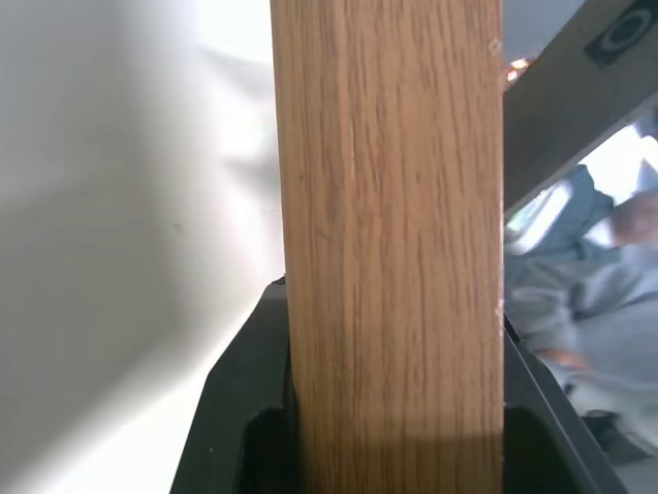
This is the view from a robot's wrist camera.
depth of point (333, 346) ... 5.3cm
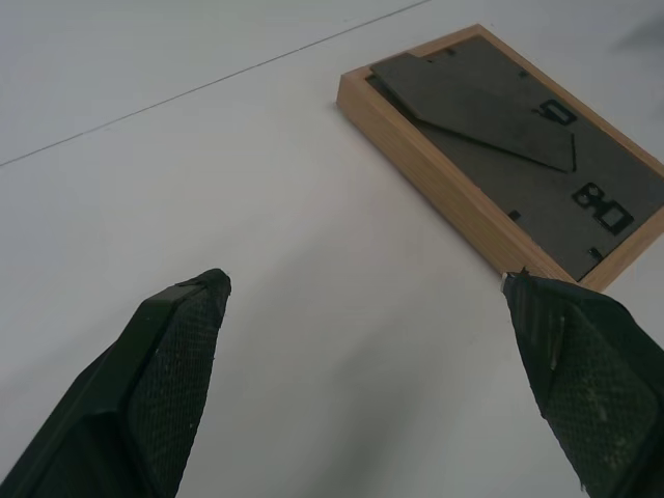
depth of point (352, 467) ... 15.1cm
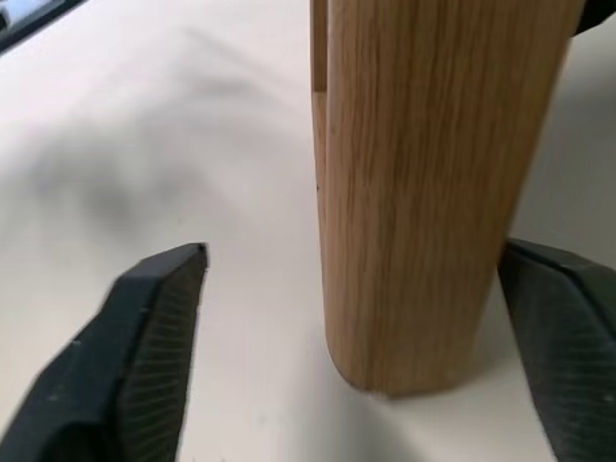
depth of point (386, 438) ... 12.7cm
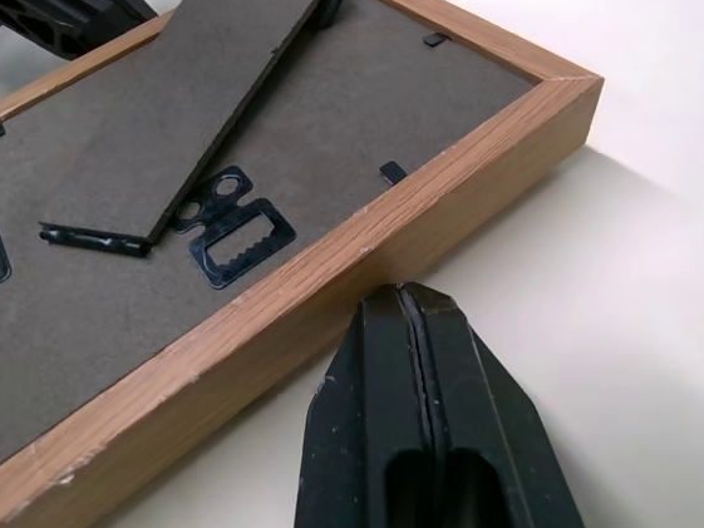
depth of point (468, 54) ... 12.3cm
